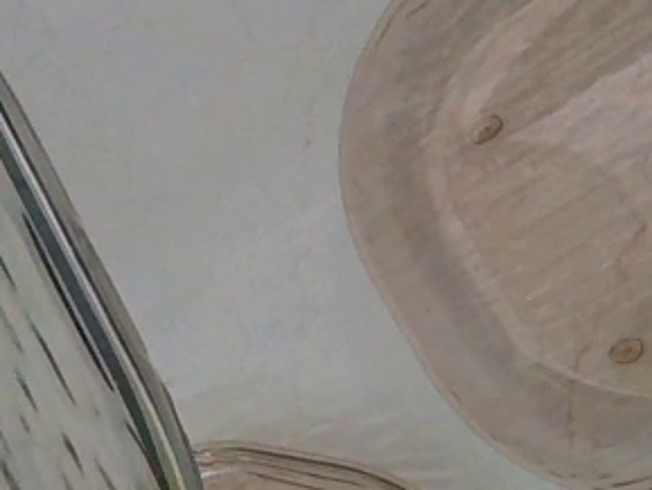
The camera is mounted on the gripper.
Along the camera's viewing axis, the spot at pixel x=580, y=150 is 23 cm out.
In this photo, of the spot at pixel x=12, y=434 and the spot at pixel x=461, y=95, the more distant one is the spot at pixel x=461, y=95.
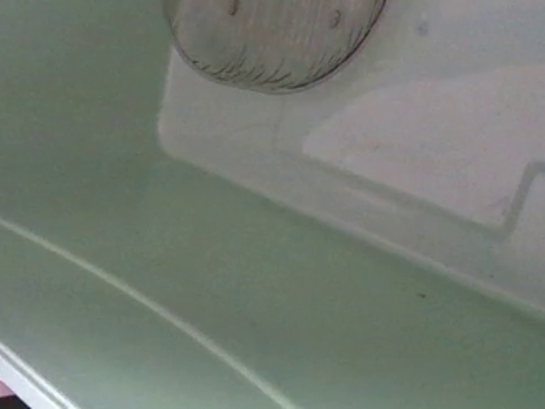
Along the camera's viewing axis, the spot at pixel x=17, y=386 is 18 cm out.
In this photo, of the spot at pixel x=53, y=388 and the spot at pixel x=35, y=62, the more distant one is the spot at pixel x=35, y=62.
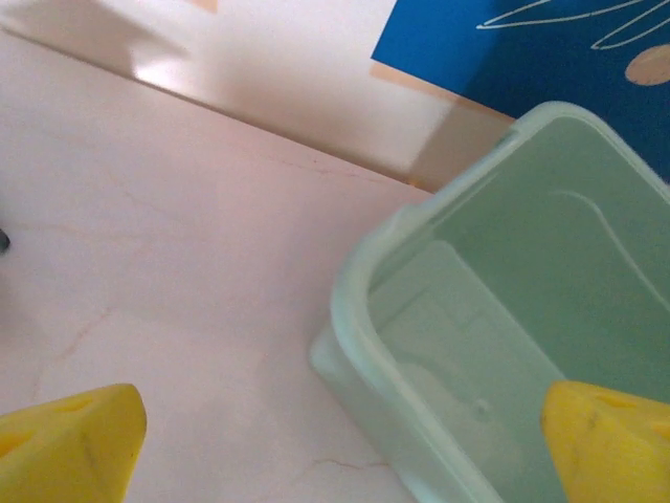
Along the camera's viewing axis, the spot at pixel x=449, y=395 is 39 cm out.
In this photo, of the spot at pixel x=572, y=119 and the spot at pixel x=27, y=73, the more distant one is the spot at pixel x=27, y=73.
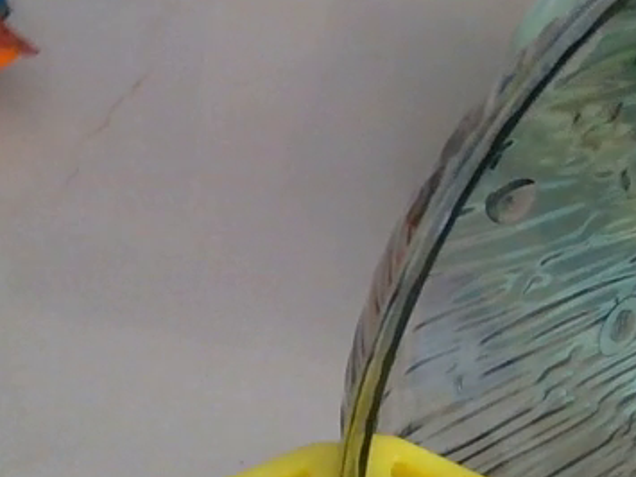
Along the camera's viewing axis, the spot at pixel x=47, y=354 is 38 cm out.
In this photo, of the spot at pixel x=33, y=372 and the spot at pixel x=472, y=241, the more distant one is the spot at pixel x=33, y=372.
